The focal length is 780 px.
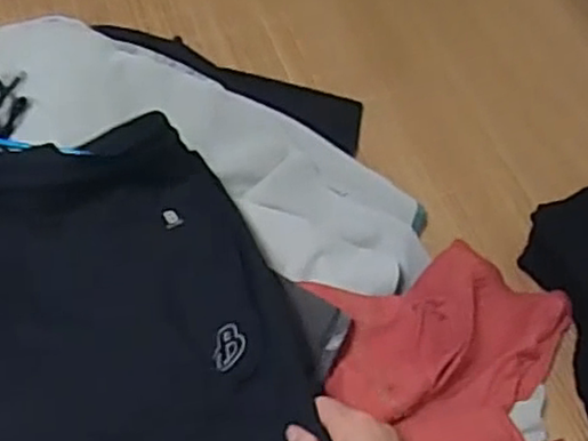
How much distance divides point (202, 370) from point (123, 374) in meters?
0.06

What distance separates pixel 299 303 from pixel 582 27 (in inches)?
22.01

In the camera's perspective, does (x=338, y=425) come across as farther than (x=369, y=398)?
No

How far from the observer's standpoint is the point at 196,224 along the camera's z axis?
646mm

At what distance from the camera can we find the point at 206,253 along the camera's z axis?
634 mm

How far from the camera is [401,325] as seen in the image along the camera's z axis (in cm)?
68.4

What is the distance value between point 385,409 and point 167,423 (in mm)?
173

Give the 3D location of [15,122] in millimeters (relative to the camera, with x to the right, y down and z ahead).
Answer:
(-254, -89, 706)

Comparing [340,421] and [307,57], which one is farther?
[307,57]

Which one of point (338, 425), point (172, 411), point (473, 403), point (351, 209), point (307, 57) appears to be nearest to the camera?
point (338, 425)

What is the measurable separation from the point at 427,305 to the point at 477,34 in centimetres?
40.4

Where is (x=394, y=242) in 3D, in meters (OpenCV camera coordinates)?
(0.101, 0.023, 0.793)

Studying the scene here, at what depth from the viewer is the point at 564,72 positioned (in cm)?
95.3

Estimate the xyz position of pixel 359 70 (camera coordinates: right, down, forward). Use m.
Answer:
(0.075, -0.173, 0.913)

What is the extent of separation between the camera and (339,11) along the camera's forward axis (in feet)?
2.97

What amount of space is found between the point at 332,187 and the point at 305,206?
0.06m

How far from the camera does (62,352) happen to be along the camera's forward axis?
1.981 feet

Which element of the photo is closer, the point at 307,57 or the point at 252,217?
the point at 252,217

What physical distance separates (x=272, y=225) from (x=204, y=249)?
0.379ft

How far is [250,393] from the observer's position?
1.900ft

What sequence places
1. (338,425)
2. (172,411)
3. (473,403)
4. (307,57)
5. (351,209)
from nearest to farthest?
1. (338,425)
2. (172,411)
3. (473,403)
4. (351,209)
5. (307,57)

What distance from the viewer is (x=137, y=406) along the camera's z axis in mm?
587

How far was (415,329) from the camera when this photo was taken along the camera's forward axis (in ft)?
2.24
